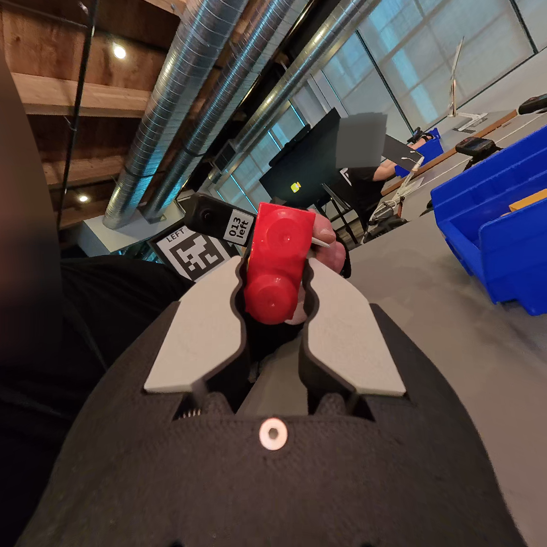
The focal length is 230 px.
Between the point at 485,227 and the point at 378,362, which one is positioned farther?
the point at 485,227

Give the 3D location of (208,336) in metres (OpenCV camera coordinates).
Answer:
(-0.022, 0.021, 0.078)

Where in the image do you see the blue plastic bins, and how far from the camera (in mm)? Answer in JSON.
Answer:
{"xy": [488, 237], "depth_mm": 179}

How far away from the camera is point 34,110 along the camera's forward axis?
2166 millimetres

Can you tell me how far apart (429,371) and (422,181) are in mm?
1581

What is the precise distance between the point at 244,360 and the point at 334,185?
2.506 meters

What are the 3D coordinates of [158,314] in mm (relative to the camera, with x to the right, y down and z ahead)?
(-189, 67, 378)

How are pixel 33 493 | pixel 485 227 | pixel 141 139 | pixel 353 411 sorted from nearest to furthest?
pixel 353 411
pixel 485 227
pixel 33 493
pixel 141 139

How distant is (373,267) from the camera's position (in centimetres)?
50.8

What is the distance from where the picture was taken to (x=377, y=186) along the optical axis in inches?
81.66

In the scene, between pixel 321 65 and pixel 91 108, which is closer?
pixel 91 108

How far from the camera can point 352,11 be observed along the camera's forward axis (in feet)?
10.566

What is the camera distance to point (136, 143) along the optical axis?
10.538 ft

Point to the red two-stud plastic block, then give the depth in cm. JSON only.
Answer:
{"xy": [278, 260], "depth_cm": 12.0}

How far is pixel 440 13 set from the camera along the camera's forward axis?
131.46 inches

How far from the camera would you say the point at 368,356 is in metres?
0.072

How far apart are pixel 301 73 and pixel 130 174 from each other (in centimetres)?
324.8

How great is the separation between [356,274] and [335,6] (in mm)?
4991

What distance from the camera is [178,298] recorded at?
430 millimetres
